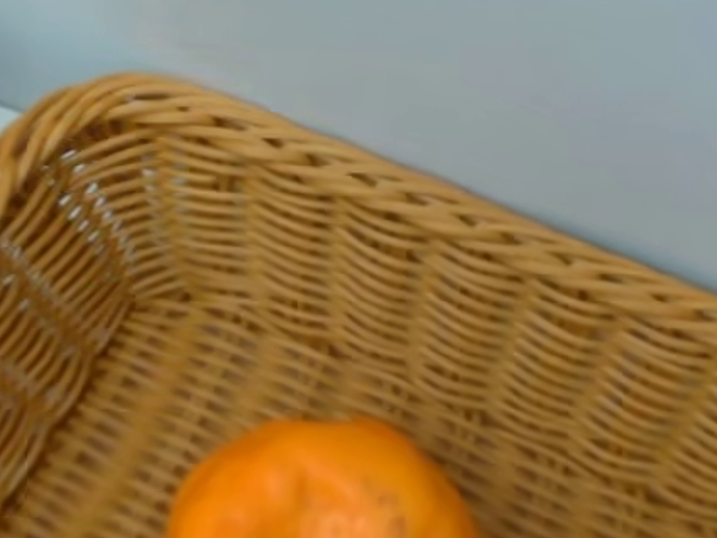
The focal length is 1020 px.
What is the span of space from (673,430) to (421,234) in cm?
8.4

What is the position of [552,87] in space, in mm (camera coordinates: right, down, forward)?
(42, -39, 220)

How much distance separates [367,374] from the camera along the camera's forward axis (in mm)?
295

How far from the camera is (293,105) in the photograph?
0.866ft

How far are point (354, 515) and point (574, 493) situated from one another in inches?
3.70

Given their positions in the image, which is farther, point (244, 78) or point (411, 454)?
point (244, 78)

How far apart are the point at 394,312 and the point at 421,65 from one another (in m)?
0.073

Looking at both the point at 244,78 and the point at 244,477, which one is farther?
the point at 244,78

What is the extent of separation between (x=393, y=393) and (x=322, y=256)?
0.050 meters

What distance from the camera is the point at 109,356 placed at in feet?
0.952

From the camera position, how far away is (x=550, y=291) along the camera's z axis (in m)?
0.247

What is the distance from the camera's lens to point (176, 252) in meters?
0.286

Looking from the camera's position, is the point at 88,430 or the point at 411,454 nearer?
the point at 411,454

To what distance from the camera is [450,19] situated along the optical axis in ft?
0.701

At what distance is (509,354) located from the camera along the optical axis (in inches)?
10.64

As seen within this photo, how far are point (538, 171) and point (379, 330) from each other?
0.216ft

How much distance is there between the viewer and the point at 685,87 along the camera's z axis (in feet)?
0.673

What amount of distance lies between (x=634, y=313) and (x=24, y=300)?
5.91 inches

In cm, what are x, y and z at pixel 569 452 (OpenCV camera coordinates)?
(5.9, 5.1, 28.5)

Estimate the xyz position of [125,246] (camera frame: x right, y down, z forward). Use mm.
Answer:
(-64, -6, 281)

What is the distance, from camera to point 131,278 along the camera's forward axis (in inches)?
11.37
